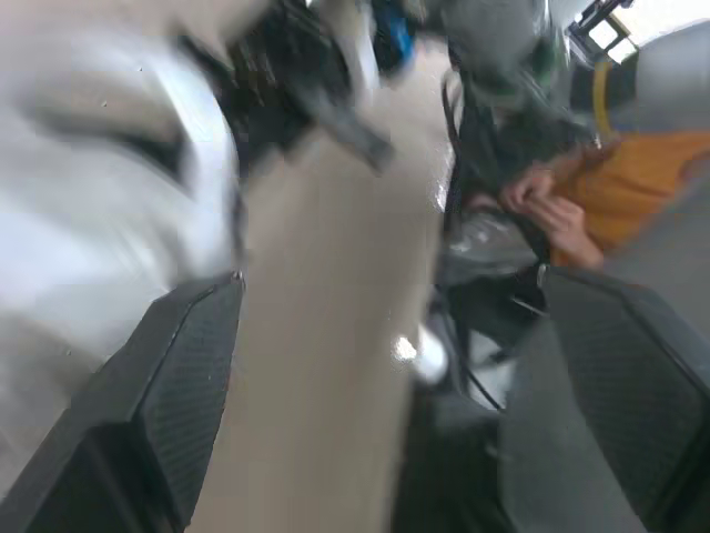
Q: Which is the closer of the two, the point at (402, 423) or the point at (645, 86)?
A: the point at (402, 423)
Q: What's the as-the-crow-flies distance from the point at (609, 341) to the point at (567, 240)?
A: ~95.2 cm
Q: What depth does the camera see the point at (166, 475) at?
A: ~6.3 cm
Q: From this vantage point, how far off is the point at (567, 240)?
A: ~93.7 cm
Q: I want to know how far the point at (609, 341) is from the camera.
A: ~7.7 cm
Q: Can you tell me whether the point at (448, 157) or the point at (389, 308) is closer to the camera?
A: the point at (389, 308)
